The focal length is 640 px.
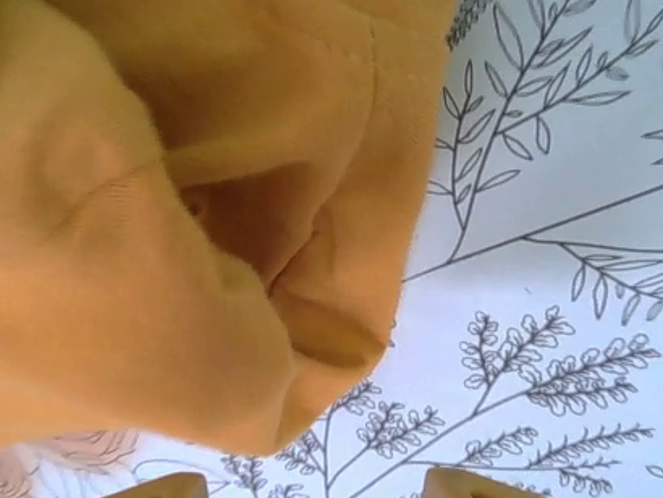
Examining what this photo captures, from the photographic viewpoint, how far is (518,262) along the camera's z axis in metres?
0.117

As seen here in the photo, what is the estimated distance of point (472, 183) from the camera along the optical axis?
11.2 centimetres

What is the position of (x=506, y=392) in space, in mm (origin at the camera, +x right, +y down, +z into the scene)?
(36, 29, 129)

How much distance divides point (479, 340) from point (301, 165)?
51 mm

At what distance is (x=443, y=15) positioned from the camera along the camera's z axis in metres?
0.096

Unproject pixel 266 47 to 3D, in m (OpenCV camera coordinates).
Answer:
(-0.010, -0.031, 0.099)

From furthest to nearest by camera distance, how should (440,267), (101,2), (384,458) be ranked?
1. (384,458)
2. (440,267)
3. (101,2)

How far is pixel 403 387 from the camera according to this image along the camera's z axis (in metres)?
0.134

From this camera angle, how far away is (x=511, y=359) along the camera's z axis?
0.414ft

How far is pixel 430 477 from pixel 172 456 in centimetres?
8.8

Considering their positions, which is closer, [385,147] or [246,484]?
[385,147]

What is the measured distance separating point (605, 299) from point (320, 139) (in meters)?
0.060

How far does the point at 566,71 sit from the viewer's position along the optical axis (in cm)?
10.1

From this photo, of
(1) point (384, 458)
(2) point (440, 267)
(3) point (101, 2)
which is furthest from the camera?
(1) point (384, 458)

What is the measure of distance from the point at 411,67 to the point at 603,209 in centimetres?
4.2

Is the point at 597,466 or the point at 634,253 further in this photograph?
the point at 597,466

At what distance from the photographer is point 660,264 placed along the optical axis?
0.112 m

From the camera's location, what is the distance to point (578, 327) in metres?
0.120

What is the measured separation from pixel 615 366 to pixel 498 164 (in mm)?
47

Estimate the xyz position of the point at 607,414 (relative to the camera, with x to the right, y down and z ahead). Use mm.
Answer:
(55, 33, 128)

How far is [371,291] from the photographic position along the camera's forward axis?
11.6 centimetres

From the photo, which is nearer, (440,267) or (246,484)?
(440,267)
